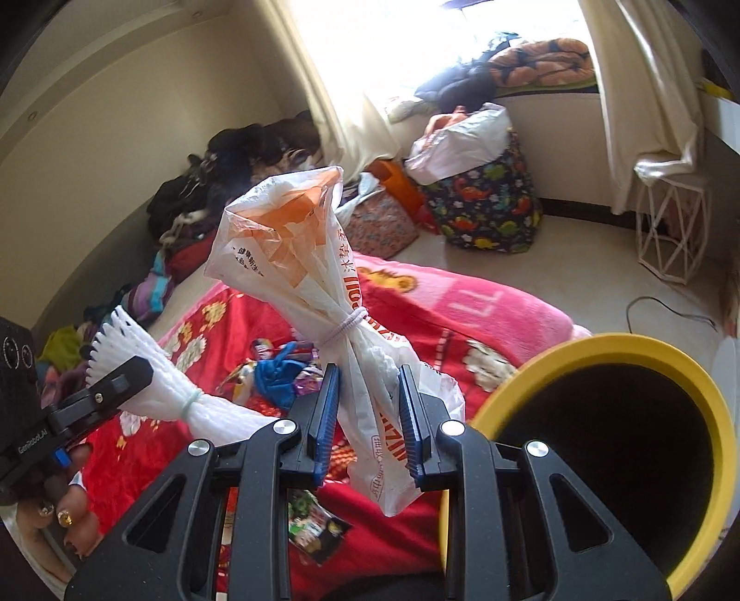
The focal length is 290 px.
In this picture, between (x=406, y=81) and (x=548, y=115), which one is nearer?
(x=548, y=115)

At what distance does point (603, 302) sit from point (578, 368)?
84.3 centimetres

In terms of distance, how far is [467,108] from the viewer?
1.023m

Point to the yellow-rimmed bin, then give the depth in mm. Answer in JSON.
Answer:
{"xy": [601, 351], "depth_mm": 187}

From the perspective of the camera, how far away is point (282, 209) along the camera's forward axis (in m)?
0.113

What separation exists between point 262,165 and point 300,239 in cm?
173.4

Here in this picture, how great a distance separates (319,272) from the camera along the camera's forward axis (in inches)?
4.77

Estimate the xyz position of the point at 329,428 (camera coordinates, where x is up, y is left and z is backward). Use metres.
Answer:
(-0.042, 0.013, -0.088)

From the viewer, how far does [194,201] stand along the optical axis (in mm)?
1465

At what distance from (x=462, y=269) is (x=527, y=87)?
0.939 meters

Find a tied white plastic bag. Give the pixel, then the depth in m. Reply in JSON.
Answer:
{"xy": [319, 267], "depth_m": 0.121}

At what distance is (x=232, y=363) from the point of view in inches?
16.15

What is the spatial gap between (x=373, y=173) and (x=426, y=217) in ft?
1.326

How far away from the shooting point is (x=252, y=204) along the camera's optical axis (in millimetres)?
114

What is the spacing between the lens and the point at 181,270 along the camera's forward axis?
1.315m

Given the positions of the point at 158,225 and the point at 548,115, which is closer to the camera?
the point at 548,115

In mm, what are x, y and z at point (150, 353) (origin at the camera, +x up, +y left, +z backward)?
(-29, 125, -125)

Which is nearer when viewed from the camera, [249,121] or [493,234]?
[493,234]

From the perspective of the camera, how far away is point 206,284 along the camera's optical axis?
41.95 inches
